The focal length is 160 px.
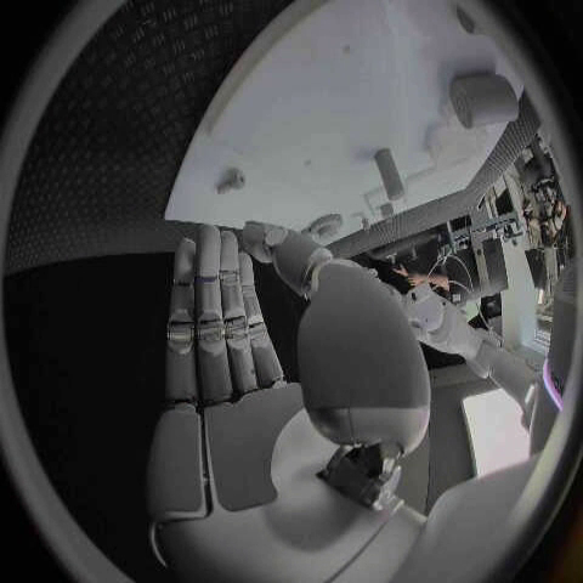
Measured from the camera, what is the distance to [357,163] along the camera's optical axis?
5.16 inches

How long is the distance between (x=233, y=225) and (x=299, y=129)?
15.9cm

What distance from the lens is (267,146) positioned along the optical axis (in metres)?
0.10

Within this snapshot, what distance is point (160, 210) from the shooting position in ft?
0.47

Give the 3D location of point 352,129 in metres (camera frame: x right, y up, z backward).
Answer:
(0.049, 0.095, -0.092)

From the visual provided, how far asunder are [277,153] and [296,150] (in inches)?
0.59

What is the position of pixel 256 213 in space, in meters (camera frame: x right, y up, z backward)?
(-0.039, 0.082, -0.206)

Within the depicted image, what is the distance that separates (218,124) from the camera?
7.2cm

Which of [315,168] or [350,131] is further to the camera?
[315,168]

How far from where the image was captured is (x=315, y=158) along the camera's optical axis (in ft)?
0.39

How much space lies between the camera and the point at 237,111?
0.224ft

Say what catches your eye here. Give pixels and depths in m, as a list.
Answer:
- board [328, 111]: 0.078 m

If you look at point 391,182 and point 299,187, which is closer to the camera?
point 391,182

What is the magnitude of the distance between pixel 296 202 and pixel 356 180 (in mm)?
76

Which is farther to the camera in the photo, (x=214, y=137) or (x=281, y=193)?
(x=281, y=193)

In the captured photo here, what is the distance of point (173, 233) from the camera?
19.3 cm

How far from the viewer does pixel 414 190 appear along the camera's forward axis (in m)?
0.21

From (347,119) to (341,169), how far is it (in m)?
0.06
